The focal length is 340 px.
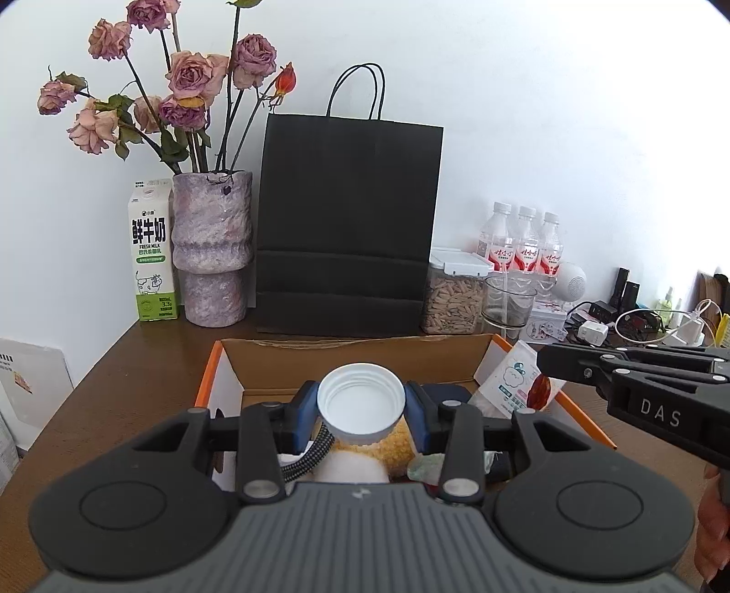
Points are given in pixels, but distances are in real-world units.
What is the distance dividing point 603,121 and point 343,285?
692mm

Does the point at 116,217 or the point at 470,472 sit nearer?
the point at 470,472

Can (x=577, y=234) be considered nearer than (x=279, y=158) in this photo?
No

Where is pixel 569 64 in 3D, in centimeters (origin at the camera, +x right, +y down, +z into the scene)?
(44.4, -51.7, 49.0)

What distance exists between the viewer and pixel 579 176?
586mm

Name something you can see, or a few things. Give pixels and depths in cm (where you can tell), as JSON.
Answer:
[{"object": "white screw cap", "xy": [362, 404], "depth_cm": 13.5}, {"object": "braided cable", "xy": [310, 454]}, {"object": "glass", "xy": [509, 301]}, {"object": "milk carton", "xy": [153, 256], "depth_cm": 46.8}, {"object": "white snack packet", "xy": [513, 381], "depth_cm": 28.9}, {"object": "black paper bag", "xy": [347, 228], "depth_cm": 47.7}]

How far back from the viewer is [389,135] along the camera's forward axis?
434mm

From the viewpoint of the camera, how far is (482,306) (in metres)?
0.526

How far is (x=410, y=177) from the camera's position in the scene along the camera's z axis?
1.483 feet

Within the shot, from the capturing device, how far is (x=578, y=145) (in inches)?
22.05

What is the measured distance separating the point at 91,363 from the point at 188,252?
488mm

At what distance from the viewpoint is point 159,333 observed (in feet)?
1.538

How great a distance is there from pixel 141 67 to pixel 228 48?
179mm

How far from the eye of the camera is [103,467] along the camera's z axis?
5.3cm

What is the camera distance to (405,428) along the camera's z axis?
266mm

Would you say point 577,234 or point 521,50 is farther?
point 577,234

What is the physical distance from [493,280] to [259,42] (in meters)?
0.489

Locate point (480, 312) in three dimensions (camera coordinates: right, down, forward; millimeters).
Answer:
(191, 12, 528)
